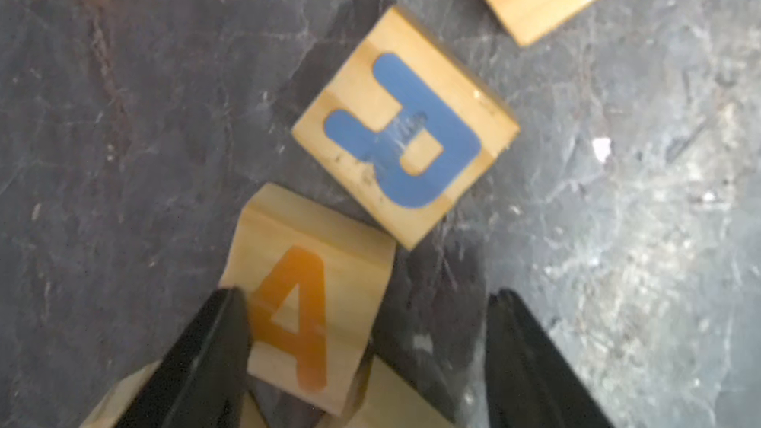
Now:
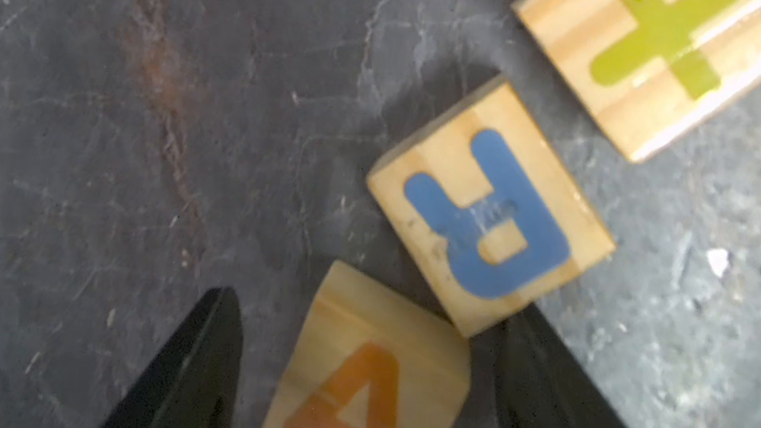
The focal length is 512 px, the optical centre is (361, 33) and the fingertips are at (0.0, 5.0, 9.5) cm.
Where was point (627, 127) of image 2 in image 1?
[518, 10]
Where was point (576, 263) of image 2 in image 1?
[488, 155]
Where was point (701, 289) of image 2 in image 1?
[585, 174]
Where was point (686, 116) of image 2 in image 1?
[571, 2]
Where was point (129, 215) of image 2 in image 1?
[55, 110]
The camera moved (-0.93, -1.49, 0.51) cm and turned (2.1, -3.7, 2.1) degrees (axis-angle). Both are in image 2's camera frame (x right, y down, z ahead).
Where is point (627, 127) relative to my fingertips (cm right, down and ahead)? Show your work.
Same point in image 1: (518, 10)
Lens distortion: small
With the camera's turn undone = (518, 10) rotated by (-2.1, 3.7, -2.1) degrees = (554, 22)
Shift in y = 22 - 127 = -105 px
Pixels from centre = 22 - 33 = -11 px
Depth = (focal length * move down - pixels from centre * move ahead) / shift = (512 * (-1.49) - (-11) * 0.51) / (-105) = (-762.88 - (-5.61)) / (-105) = -757.27 / (-105) = 7.2 cm
Right of the camera = (x - centre x) * depth / focal length = (627 - 361) * 7.2 / 512 = 3.7 cm
Down from the camera = (y - centre y) * depth / focal length = (127 - 33) * 7.2 / 512 = 1.3 cm
From the fingertips = (right, down, depth) - fingertips = (3.7, 1.3, 7.2) - (0.0, 5.0, 9.5) = (3.7, -3.7, -2.3) cm
Would closing now pinch that exact spot? no
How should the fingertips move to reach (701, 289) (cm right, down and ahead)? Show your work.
Same point in image 1: (585, 174)
Lens distortion: small
With the camera's turn undone = (585, 174) rotated by (-2.1, 3.7, -2.1) degrees = (634, 190)
Shift in y = 190 - 289 = -99 px
Pixels from centre = 190 - 33 = 157 px
Depth = (focal length * move down - pixels from centre * move ahead) / shift = (512 * (-1.49) - 157 * 0.51) / (-99) = (-762.88 - 80.07) / (-99) = -842.95 / (-99) = 8.5 cm
Right of the camera: about 5.7 cm
Down from the camera: about 4.0 cm
From the fingertips = (right, down, depth) - fingertips = (5.7, 4.0, 8.5) - (0.0, 5.0, 9.5) = (5.7, -1.0, -1.0) cm
Would closing now pinch that exact spot? no
